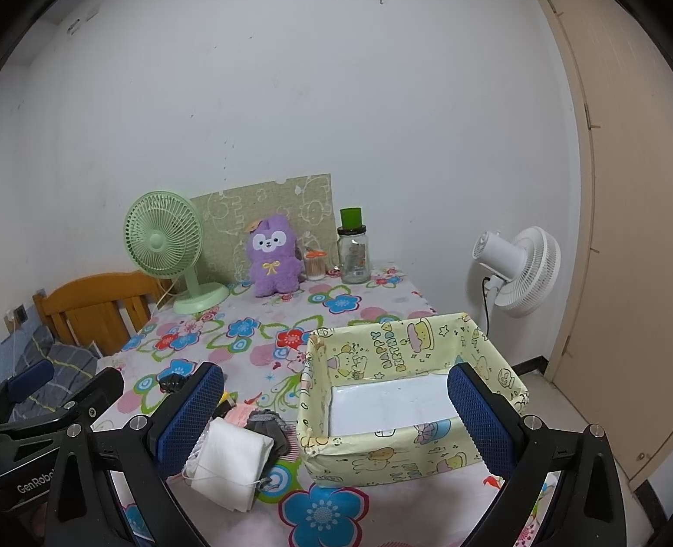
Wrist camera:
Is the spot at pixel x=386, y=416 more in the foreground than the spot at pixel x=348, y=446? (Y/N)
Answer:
N.
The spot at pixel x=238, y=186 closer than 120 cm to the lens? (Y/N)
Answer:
Y.
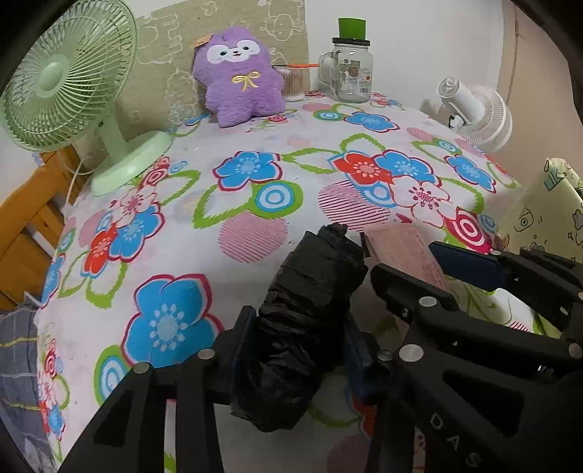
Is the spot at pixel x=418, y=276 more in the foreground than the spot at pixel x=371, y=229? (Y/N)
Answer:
Y.
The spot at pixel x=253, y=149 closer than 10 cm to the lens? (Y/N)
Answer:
N.
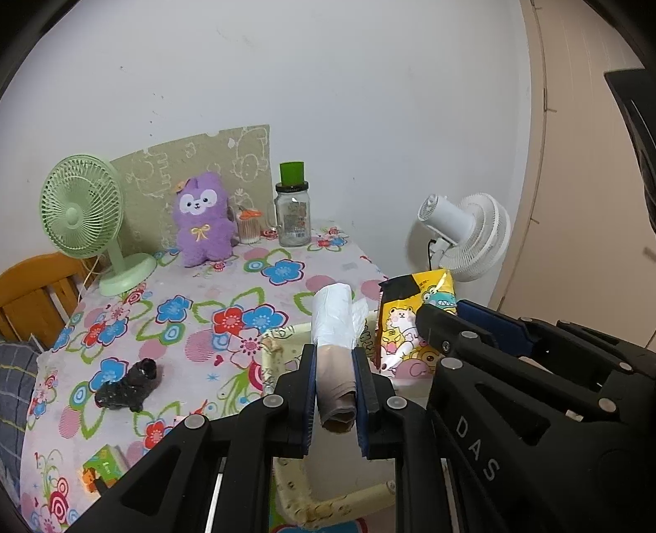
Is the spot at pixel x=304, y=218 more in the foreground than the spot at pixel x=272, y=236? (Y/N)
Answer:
Y.
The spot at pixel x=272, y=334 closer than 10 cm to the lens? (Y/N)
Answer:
N.
